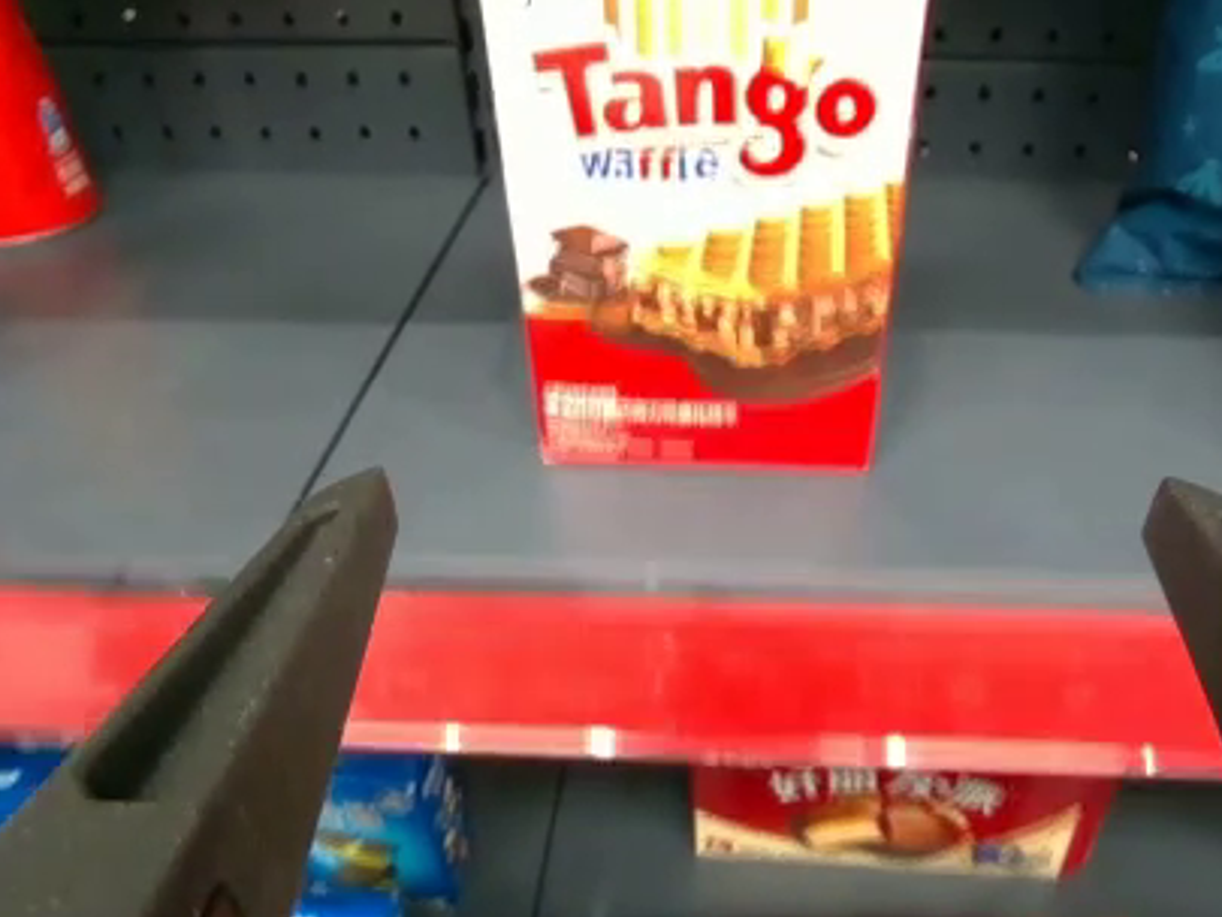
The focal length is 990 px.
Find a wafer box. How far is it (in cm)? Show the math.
Pixel: (707, 221)
Endpoints: (514, 232), (903, 232)
Size in pixels = 903 - 514 = 389 px
Physical size ≈ 10.7 cm
Distance from the camera = focal length × physical size / size in pixels = 990 × 10.7 / 389 = 27.2 cm
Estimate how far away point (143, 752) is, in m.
0.081
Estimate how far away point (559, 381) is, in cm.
29.5
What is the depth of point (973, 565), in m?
0.270
